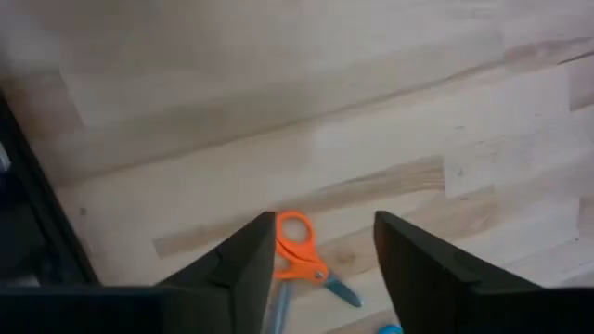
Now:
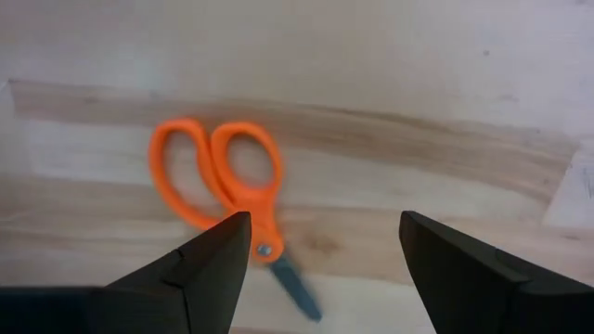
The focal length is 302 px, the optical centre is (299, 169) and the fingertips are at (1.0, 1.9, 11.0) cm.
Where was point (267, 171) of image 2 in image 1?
[306, 232]
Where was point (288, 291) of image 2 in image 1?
[339, 296]
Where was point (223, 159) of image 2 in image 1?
[280, 233]
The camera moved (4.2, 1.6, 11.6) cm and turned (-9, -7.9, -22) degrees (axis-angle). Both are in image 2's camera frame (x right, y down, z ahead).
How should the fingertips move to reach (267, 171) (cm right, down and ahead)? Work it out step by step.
Match in image 1: (306, 232)
Lens distortion: small
Corrected for the turn = (306, 232) rotated by (9, 7.9, 22) degrees = (332, 191)
Disparity in x = 332 - 267 = 65 px
Pixels from centre = 332 - 299 = 33 px
Depth = (focal length * move right - pixels from centre * move ahead) / disparity = (302 * 4.2 - 33 * 11.6) / 65 = (1268.4 - 382.8) / 65 = 885.6 / 65 = 13.6 cm
Right of the camera = (x - centre x) * depth / focal length = (267 - 299) * 13.6 / 302 = -1.4 cm
Down from the camera = (y - centre y) * depth / focal length = (171 - 169) * 13.6 / 302 = 0.1 cm
From the fingertips = (right, down, depth) - fingertips = (-1.4, 0.1, 13.6) - (1.0, 1.9, 11.0) = (-2.4, -1.8, 2.6) cm
Between the fingers? no
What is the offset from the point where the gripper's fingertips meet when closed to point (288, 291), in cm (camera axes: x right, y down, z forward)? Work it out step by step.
Match in image 1: (339, 296)
Lens distortion: small
Corrected for the turn = (339, 296) rotated by (9, 7.9, 22) degrees = (338, 259)
Disparity in x = 338 - 288 = 50 px
Pixels from centre = 338 - 299 = 39 px
Depth = (focal length * move right - pixels from centre * move ahead) / disparity = (302 * 4.2 - 39 * 11.6) / 50 = (1268.4 - 452.4) / 50 = 816 / 50 = 16.3 cm
Right of the camera = (x - centre x) * depth / focal length = (288 - 299) * 16.3 / 302 = -0.6 cm
Down from the camera = (y - centre y) * depth / focal length = (291 - 169) * 16.3 / 302 = 6.6 cm
From the fingertips = (right, down, depth) - fingertips = (-0.6, 6.6, 16.3) - (1.0, 1.9, 11.0) = (-1.6, 4.7, 5.3) cm
Between the fingers? no
